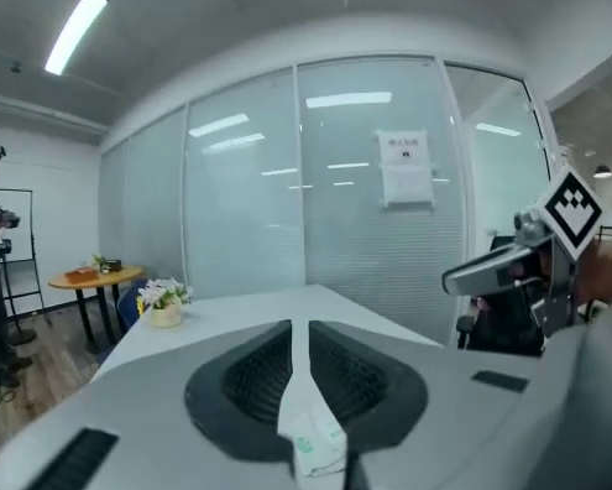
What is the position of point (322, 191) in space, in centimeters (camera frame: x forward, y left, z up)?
(120.1, -10.9, 35.7)

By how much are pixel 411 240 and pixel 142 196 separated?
2.685m

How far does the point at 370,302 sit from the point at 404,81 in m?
1.586

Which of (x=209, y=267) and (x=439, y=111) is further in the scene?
(x=209, y=267)

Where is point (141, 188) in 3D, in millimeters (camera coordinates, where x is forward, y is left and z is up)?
(1689, 1937, 625)

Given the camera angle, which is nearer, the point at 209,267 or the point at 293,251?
the point at 293,251

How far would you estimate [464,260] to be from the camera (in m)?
1.038

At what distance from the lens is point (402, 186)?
42.36 inches

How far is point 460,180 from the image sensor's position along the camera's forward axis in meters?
0.983

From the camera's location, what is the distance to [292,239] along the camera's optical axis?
1289mm

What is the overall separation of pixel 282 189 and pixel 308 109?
626mm

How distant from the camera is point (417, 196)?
1.064m

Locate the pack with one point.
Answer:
[310, 433]

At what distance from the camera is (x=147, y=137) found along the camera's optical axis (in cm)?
160.0

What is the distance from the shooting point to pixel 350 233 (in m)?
1.195

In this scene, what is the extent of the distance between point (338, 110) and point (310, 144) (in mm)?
312

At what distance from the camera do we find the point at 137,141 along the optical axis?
5.446ft
